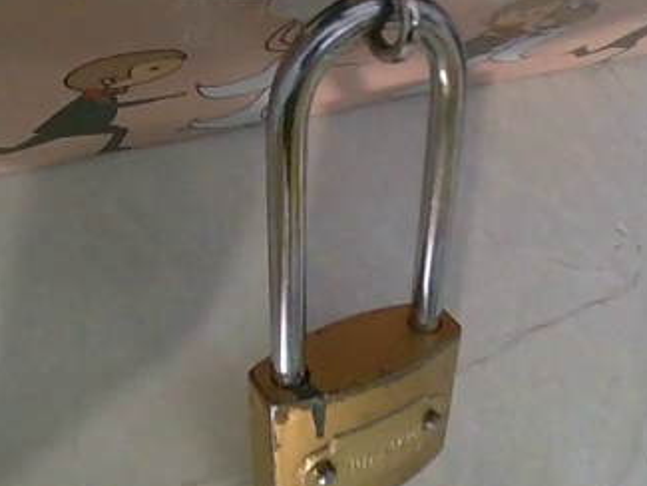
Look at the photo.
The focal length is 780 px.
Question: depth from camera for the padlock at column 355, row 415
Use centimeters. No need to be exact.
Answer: The padlock at column 355, row 415 is at a depth of 10 centimetres.

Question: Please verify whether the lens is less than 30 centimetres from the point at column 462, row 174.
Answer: Yes.

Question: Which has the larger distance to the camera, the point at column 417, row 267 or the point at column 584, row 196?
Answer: From the camera's viewpoint, the farther of the point at column 417, row 267 and the point at column 584, row 196 is the point at column 584, row 196.

